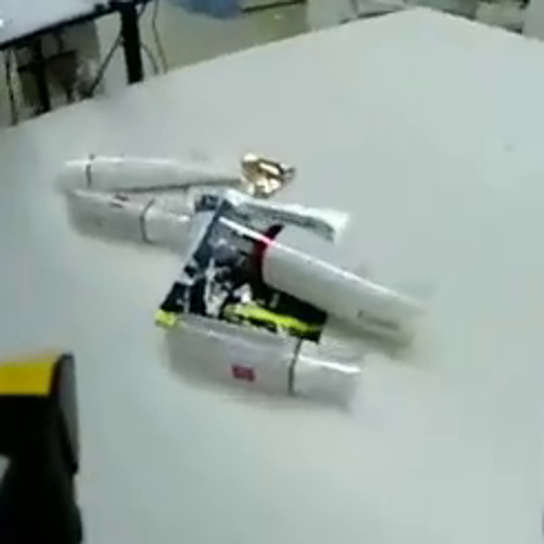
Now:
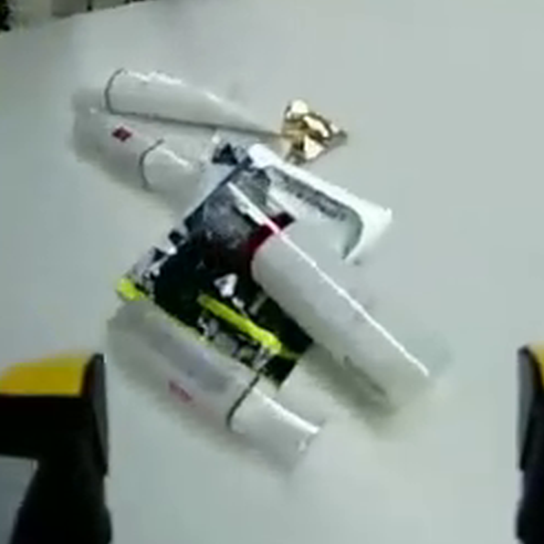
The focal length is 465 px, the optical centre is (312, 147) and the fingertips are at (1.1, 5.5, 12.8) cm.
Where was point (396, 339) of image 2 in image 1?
[393, 290]
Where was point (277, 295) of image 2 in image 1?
[288, 288]
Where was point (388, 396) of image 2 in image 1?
[401, 332]
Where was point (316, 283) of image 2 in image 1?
[317, 269]
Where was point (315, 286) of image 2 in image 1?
[316, 272]
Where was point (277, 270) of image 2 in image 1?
[283, 269]
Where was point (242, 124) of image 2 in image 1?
[209, 179]
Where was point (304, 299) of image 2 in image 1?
[313, 279]
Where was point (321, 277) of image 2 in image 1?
[319, 264]
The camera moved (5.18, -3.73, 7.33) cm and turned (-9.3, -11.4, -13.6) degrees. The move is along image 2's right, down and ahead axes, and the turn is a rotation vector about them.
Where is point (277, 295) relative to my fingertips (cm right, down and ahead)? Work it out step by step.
In image 1: (288, 288)
Lens distortion: small
With the camera's turn undone = (288, 288) rotated by (9.3, 11.4, 13.6) degrees = (357, 211)
Shift in y = 211 − 295 = -84 px
Pixels from centre = 211 − 147 = 64 px
Depth = (focal length × move down − pixels from centre × move ahead) / shift = (465 × (-3.73) − 64 × 7.33) / (-84) = (-1734.45 − 469.12) / (-84) = -2203.57 / (-84) = 26.2 cm
Right of the camera ≈ -2.0 cm
Down from the camera ≈ 8.6 cm
From the fingertips = (right, down, depth) − fingertips = (-2.0, 8.6, 26.2) − (1.1, 5.5, 12.8) = (-3.1, 3.1, 13.4) cm
Is that point where the fingertips would close? no
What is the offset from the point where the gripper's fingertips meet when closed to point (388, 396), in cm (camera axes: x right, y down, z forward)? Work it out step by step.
In image 1: (401, 332)
Lens distortion: too large to triangulate
Depth by eye ≈ 21.4 cm
Right of the camera ≈ 3.9 cm
Down from the camera ≈ 13.0 cm
From the fingertips = (right, down, depth) − fingertips = (3.9, 13.0, 21.4) − (1.1, 5.5, 12.8) = (2.8, 7.5, 8.6) cm
Is that point where the fingertips would close? no
